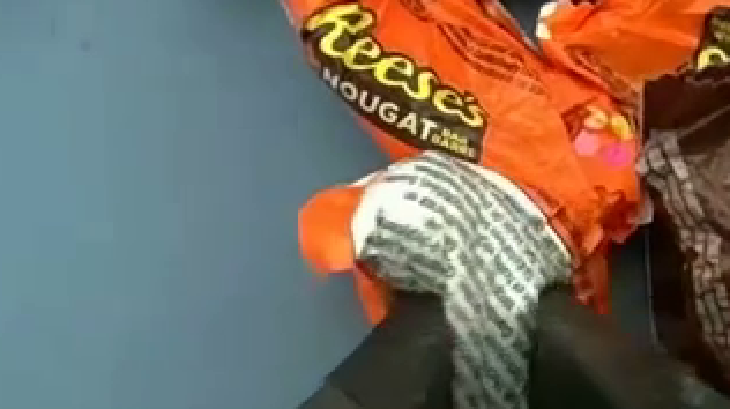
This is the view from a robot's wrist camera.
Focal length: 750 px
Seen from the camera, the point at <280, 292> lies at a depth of 0.122 metres.
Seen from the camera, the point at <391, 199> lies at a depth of 0.092 metres.
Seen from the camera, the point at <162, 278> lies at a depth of 0.125 metres.
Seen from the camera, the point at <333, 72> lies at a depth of 0.104 metres.
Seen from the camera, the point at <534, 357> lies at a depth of 0.093 metres.
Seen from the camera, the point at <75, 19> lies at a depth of 0.142 metres.
